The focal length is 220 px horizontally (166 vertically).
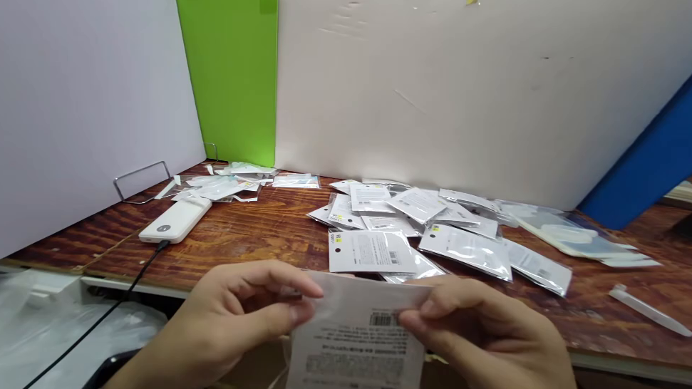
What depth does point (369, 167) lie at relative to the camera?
0.684m

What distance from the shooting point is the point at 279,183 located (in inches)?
24.74

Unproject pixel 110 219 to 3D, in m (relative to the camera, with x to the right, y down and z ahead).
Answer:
(-0.469, 0.068, 0.384)

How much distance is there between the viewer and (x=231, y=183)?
0.527 meters

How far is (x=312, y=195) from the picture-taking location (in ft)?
1.943

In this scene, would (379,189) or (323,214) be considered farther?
(379,189)

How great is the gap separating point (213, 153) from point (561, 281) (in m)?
0.900

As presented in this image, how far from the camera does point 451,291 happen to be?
6.36 inches

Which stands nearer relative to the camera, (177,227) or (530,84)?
(177,227)

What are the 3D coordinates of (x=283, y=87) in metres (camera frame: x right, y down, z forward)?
(-0.166, -0.377, 0.539)

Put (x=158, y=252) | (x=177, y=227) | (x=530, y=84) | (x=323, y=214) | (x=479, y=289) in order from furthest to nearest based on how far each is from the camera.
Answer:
(x=530, y=84) > (x=323, y=214) > (x=177, y=227) > (x=158, y=252) > (x=479, y=289)

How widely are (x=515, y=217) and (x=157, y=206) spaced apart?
0.833 metres

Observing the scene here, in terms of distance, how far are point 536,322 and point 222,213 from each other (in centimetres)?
48.0

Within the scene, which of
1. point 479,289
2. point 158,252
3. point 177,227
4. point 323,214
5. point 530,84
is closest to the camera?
point 479,289

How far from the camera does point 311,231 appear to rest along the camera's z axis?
0.457m

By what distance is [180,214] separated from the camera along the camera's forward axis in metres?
0.387

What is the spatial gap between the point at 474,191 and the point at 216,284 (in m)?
0.716

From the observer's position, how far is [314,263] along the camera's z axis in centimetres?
38.4

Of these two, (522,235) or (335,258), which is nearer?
(335,258)

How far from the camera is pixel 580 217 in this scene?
2.380ft

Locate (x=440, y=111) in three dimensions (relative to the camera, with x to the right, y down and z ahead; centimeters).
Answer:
(22.9, -27.4, 57.9)

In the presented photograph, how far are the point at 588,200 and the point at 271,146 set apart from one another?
0.889m

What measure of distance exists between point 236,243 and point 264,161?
397mm
